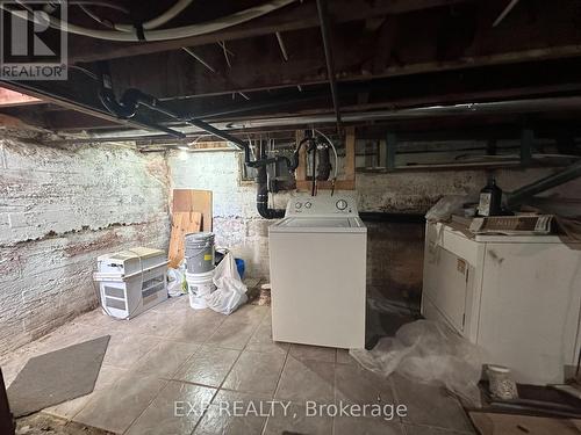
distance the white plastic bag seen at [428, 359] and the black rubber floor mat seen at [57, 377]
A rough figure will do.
7 feet

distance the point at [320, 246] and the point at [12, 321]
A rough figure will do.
7 feet

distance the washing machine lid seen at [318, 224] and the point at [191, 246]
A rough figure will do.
4 feet

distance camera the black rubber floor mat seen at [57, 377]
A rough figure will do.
6 feet

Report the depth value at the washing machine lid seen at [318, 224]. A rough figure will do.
7 feet

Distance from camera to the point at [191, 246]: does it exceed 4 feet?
Yes

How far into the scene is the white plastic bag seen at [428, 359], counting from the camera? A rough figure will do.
6 feet

